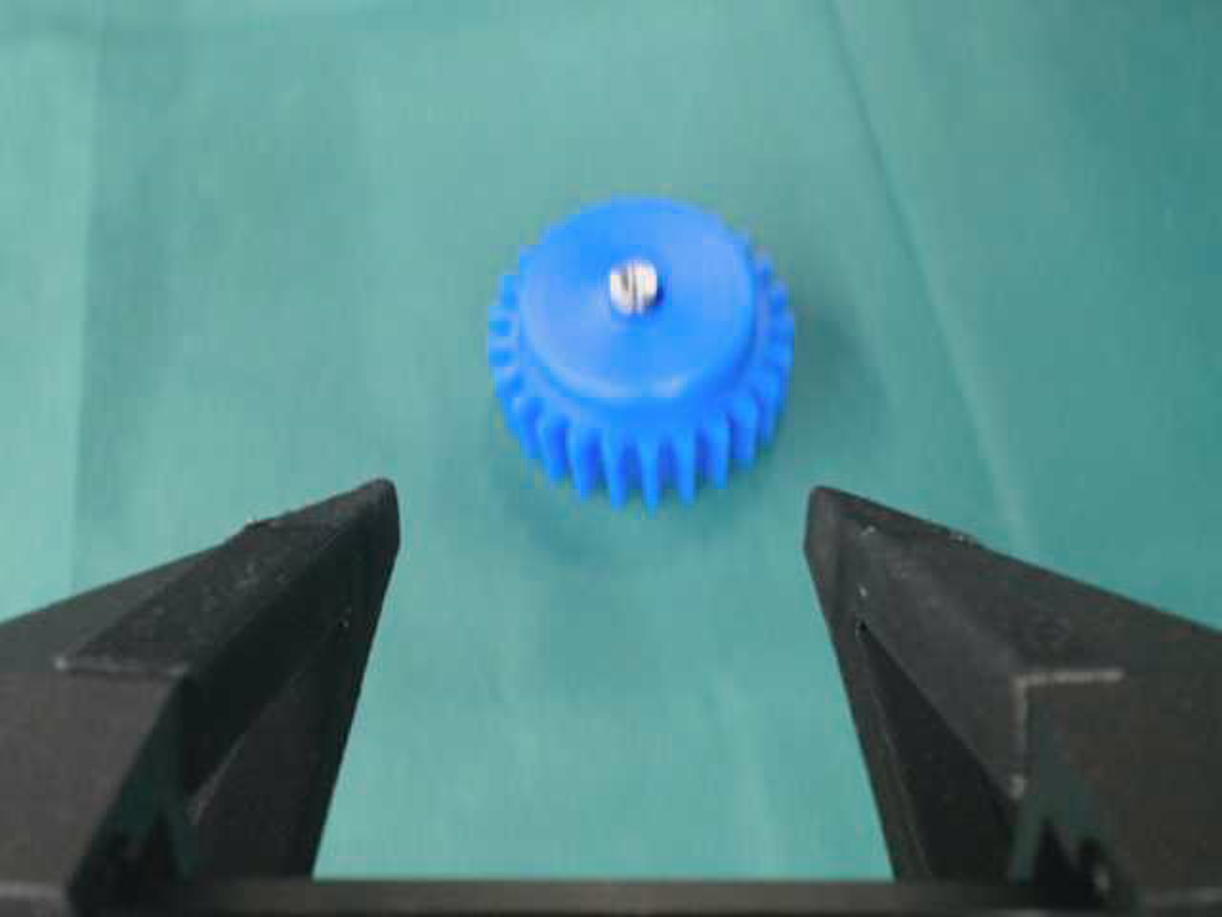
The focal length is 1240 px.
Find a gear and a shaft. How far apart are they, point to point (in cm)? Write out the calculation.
Gear: pixel (642, 352), depth ≈ 29.8 cm
Shaft: pixel (634, 285), depth ≈ 30.2 cm
Gap across the image ≈ 1.7 cm
Depth gap = 30.2 - 29.8 = 0.4 cm
Total distance = sqrt(gap across the image^2 + depth gap^2) = sqrt(1.7^2 + 0.4^2) = 1.7 cm
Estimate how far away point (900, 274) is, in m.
0.355
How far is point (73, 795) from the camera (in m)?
0.073
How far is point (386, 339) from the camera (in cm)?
35.6
